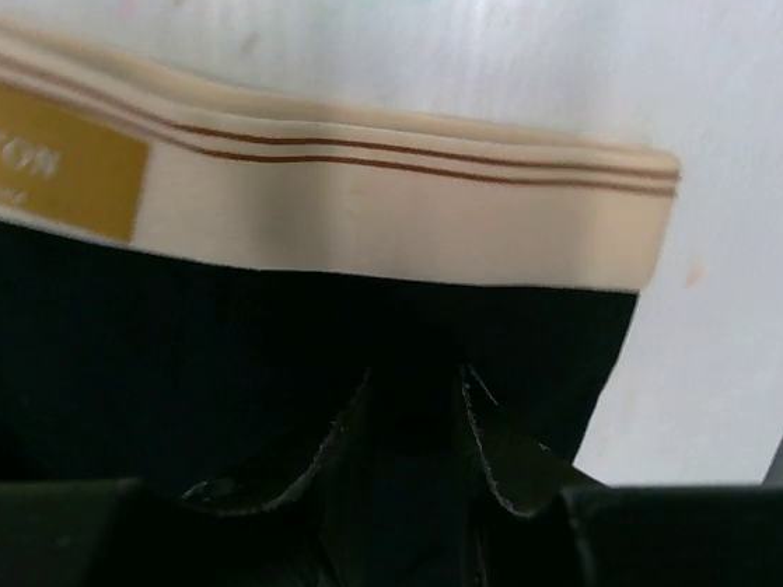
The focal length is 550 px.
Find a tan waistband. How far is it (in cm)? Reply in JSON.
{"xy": [121, 150], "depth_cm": 11.0}
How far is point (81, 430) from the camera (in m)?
0.134
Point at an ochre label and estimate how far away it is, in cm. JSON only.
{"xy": [65, 168], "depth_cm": 10.8}
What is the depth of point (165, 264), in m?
0.123
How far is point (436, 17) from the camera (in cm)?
11.5
